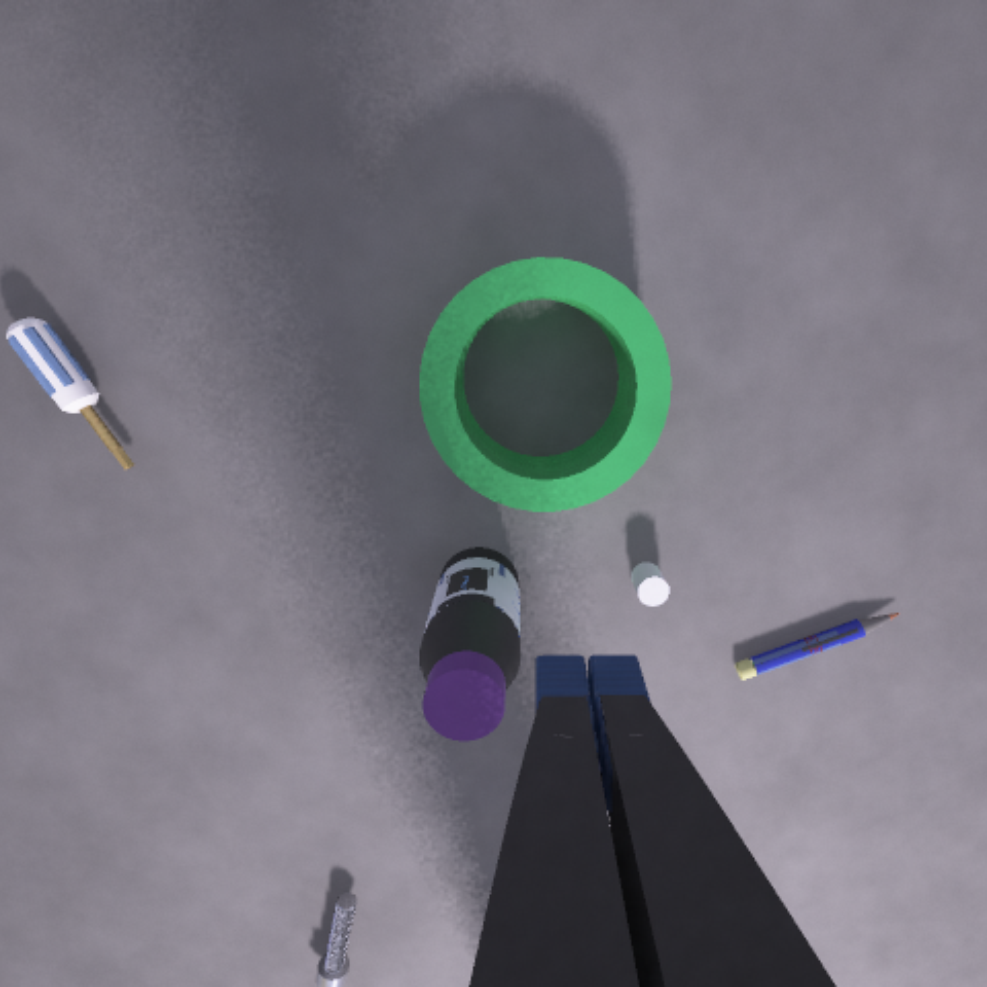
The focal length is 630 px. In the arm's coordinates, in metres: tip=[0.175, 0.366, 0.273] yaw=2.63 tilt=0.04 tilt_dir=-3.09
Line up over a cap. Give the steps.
Cap: at (650, 585)
Spot straight below the gripper: (541, 454)
Gap right in the picture ≈ 0.055 m
Gap up in the picture ≈ -0.065 m
Picture right, in the arm's axes = (cos(yaw), sin(yaw)) = (cos(2.63), sin(2.63)) = (-0.872, 0.490)
Picture up, in the arm's axes = (-sin(yaw), cos(yaw)) = (-0.490, -0.872)
Move = gap right × picture right + gap up × picture up = 0.055 × (-0.872, 0.490) + (-0.065) × (-0.490, -0.872) = (-0.016, 0.084) m
Target = tip + move = (0.175, 0.366) + (-0.016, 0.084) = (0.159, 0.450) m
Length of the move = √((-0.016)² + 0.084²) = 0.086 m
Lined up before the move (within 0.02 m)? 0.086 ≥ 0.02, so no
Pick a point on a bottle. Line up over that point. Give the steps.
Bottle: at (471, 644)
Spot straight below the gripper: (541, 454)
Gap right in the picture ≈ -0.031 m
Gap up in the picture ≈ -0.055 m
Picture right, in the arm's axes = (cos(yaw), sin(yaw)) = (cos(2.63), sin(2.63)) = (-0.872, 0.490)
Picture up, in the arm's axes = (-sin(yaw), cos(yaw)) = (-0.490, -0.872)
Move = gap right × picture right + gap up × picture up = -0.031 × (-0.872, 0.490) + (-0.055) × (-0.490, -0.872) = (0.054, 0.033) m
Target = tip + move = (0.175, 0.366) + (0.054, 0.033) = (0.229, 0.399) m
Length of the move = √(0.054² + 0.033²) = 0.063 m
Lined up before the move (within 0.02 m)? 0.063 ≥ 0.02, so no
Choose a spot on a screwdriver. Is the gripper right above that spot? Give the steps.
Screwdriver: at (60, 377)
Spot straight below the gripper: (541, 454)
Gap right in the picture ≈ -0.214 m
Gap up in the picture ≈ 0.042 m
Picture right, in the arm's axes = (cos(yaw), sin(yaw)) = (cos(2.63), sin(2.63)) = (-0.872, 0.490)
Picture up, in the arm's axes = (-sin(yaw), cos(yaw)) = (-0.490, -0.872)
Move = gap right × picture right + gap up × picture up = -0.214 × (-0.872, 0.490) + 0.042 × (-0.490, -0.872) = (0.166, -0.141) m
Target = tip + move = (0.175, 0.366) + (0.166, -0.141) = (0.341, 0.225) m
Length of the move = √(0.166² + (-0.141)²) = 0.218 m
Lined up (within 0.02 m)? 0.218 ≥ 0.02, so no
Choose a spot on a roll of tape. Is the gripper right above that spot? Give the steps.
Roll of tape: at (597, 453)
Spot straight below the gripper: (541, 454)
Gap right in the picture ≈ 0.024 m
Gap up in the picture ≈ 0.007 m
Picture right, in the arm's axes = (cos(yaw), sin(yaw)) = (cos(2.63), sin(2.63)) = (-0.872, 0.490)
Picture up, in the arm's axes = (-sin(yaw), cos(yaw)) = (-0.490, -0.872)
Move = gap right × picture right + gap up × picture up = 0.024 × (-0.872, 0.490) + 0.007 × (-0.490, -0.872) = (-0.024, 0.006) m
Target = tip + move = (0.175, 0.366) + (-0.024, 0.006) = (0.151, 0.372) m
Length of the move = √((-0.024)² + 0.006²) = 0.025 m
Lined up (within 0.02 m)? 0.025 ≥ 0.02, so no
